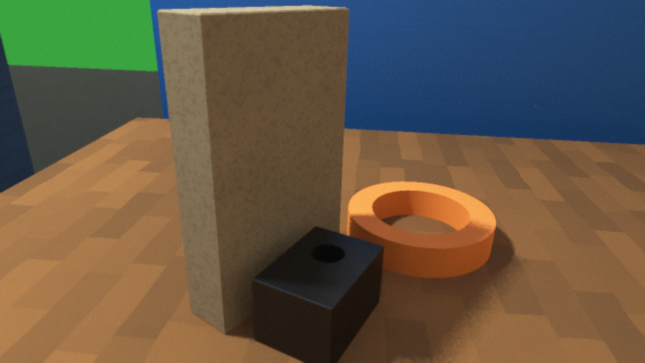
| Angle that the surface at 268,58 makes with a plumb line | 0° |
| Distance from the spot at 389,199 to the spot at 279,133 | 0.167 metres |
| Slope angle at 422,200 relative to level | 90° |
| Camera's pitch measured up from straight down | 67° |
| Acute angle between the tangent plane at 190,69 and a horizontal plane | 90° |
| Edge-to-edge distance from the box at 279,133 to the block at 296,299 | 0.005 metres |
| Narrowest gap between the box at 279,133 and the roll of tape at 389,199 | 0.015 metres |
